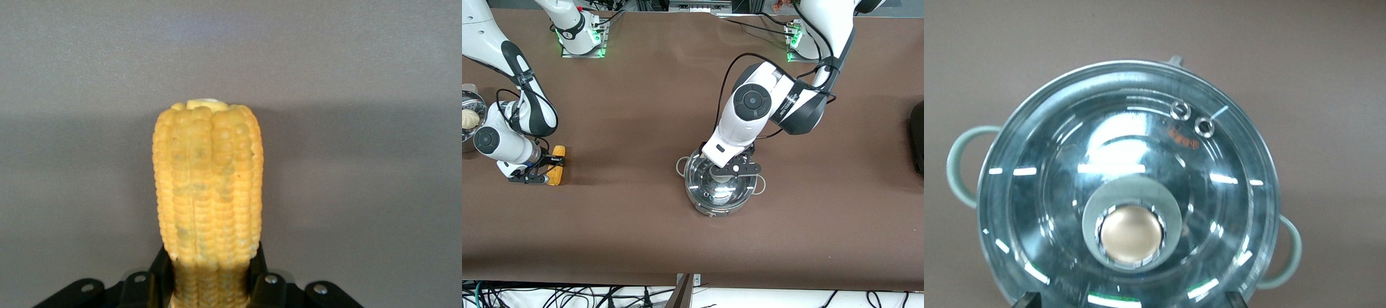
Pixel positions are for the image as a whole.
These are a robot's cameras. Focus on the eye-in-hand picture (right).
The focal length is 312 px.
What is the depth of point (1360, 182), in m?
0.403
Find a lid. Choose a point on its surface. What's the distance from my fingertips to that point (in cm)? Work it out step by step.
Where the fingertips would meet: at (1132, 298), depth ≈ 16.4 cm
Lid: at (1054, 186), depth ≈ 30.0 cm
Forward = object depth − fingertip depth = 30.0 − 16.4 = 13.6 cm
Right of the fingertips ≈ -8.5 cm
Down from the fingertips ≈ -5.7 cm
Distance = √(forward² + right² + down²) = √(13.6² + (-8.5)² + (-5.7)²) = 17.0 cm
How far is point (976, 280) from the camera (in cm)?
38.7
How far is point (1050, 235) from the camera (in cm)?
29.7
